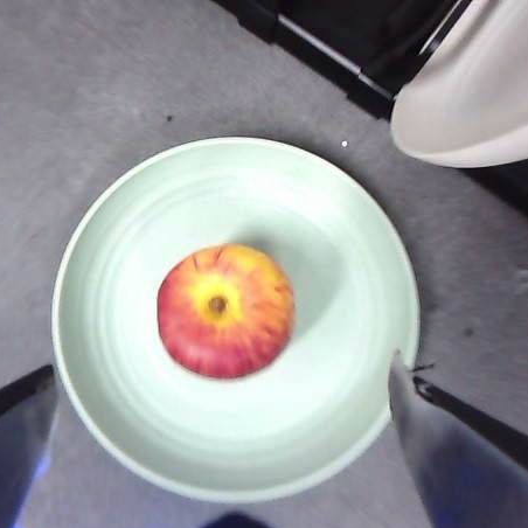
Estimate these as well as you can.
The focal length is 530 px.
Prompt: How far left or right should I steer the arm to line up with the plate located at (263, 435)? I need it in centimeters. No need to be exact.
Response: right: 2

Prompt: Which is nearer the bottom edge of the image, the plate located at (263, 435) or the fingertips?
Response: the plate located at (263, 435)

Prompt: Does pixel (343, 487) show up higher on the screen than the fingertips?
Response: no

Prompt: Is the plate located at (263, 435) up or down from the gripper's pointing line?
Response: down

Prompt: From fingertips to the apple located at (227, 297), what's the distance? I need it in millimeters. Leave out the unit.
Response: 114

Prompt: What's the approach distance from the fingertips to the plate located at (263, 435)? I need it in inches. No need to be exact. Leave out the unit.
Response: 5

